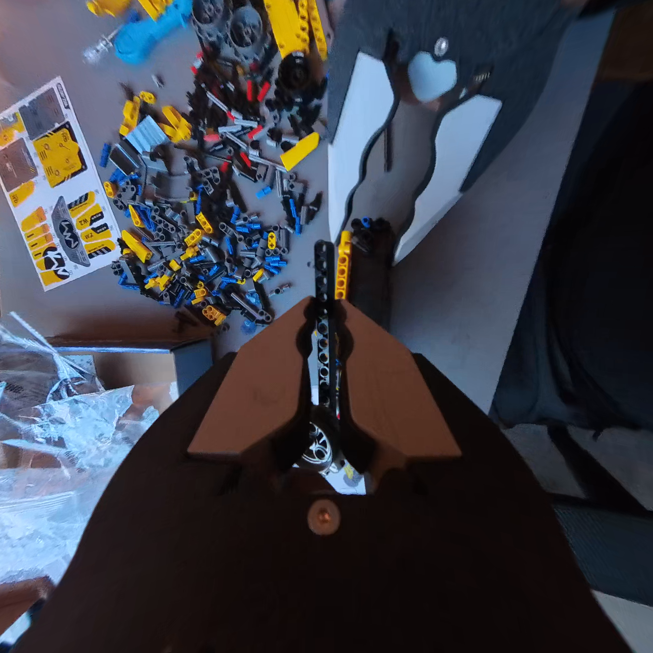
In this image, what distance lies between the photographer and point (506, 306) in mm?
240

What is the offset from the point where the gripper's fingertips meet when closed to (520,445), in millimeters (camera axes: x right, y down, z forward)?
(655, 417, 771)

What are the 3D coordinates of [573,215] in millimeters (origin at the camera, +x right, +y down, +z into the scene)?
(259, -116, 287)

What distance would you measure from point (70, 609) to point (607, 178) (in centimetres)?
42.7

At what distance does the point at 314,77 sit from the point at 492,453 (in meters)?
0.29

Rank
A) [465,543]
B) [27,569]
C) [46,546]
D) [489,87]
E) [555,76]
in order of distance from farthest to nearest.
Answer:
[27,569], [46,546], [555,76], [489,87], [465,543]

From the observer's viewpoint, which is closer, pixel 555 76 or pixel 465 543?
pixel 465 543

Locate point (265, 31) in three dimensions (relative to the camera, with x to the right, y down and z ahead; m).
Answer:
(-0.051, -0.248, 0.230)

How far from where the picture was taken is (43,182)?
0.999 feet

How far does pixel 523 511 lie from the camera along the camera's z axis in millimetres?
54

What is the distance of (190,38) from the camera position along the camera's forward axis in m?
0.25

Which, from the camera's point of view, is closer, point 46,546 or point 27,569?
point 46,546

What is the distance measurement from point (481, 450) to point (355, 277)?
0.481 ft

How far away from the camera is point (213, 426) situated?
7.0cm

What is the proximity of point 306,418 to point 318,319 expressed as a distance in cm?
7.0

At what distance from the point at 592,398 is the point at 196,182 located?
19.12 inches

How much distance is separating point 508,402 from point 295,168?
0.36 meters

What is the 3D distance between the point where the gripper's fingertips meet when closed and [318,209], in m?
0.14

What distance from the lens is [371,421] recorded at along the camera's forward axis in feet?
0.23

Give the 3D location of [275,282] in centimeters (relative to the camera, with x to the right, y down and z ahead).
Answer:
(-5.1, -4.4, 27.6)

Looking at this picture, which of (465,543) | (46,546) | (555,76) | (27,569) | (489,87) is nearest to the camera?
(465,543)

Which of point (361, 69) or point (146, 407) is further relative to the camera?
point (146, 407)

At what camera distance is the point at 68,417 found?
273mm

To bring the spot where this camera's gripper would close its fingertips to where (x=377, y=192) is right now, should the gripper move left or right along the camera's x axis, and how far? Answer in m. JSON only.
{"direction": "right", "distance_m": 0.046}

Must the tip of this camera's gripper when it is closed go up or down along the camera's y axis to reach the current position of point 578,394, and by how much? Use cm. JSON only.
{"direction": "down", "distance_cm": 9.3}

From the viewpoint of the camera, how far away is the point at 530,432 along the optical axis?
3.032 feet

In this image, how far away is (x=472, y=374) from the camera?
25.5cm
